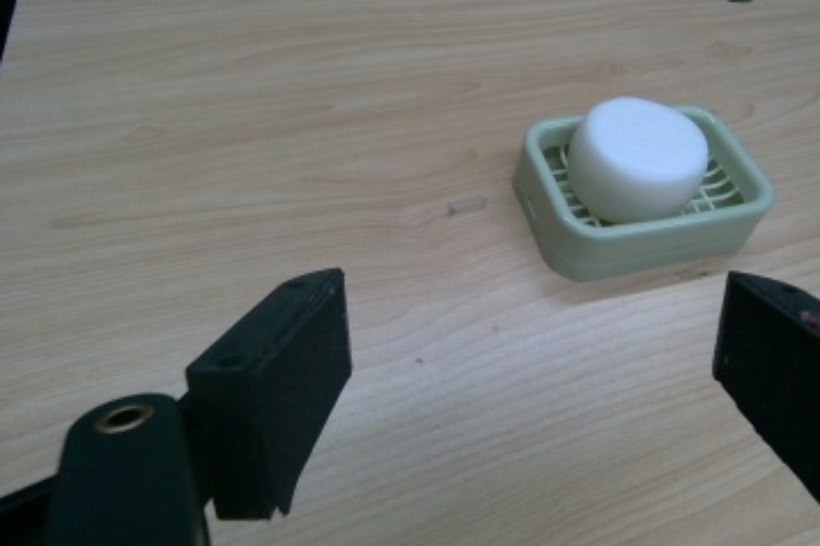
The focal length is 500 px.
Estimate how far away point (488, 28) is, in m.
0.370
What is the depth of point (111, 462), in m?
0.054
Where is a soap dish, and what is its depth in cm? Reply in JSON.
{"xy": [593, 248], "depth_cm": 23.4}
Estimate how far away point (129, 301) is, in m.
0.219
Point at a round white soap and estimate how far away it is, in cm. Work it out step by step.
Pixel: (637, 145)
Edges: (568, 159), (706, 159)
Span in pixels = 706 - 568 = 138 px
Real span ~ 6.5 cm
Distance from the camera = focal length * real span / span in pixels = 500 * 6.5 / 138 = 23.6 cm
